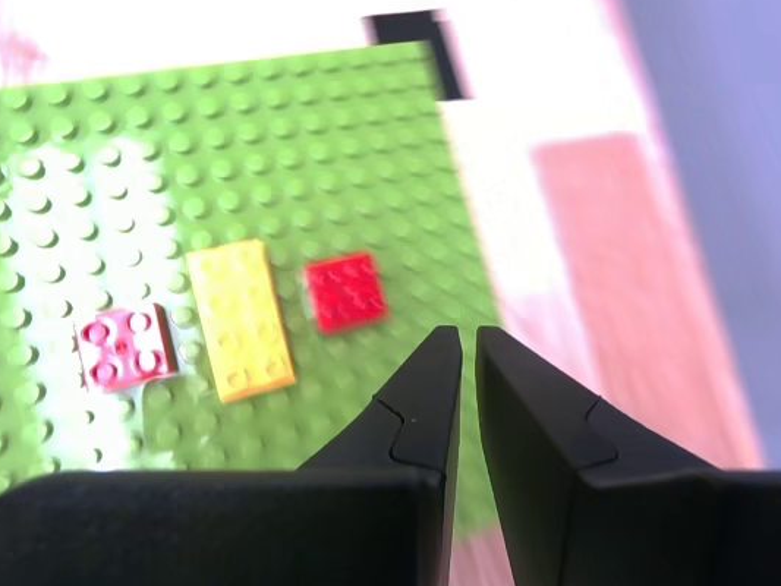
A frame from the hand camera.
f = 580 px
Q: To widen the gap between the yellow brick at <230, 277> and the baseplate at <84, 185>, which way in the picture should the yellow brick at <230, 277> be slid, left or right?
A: right
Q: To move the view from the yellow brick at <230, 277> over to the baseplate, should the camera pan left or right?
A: left
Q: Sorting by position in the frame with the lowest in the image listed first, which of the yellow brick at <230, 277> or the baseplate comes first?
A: the yellow brick
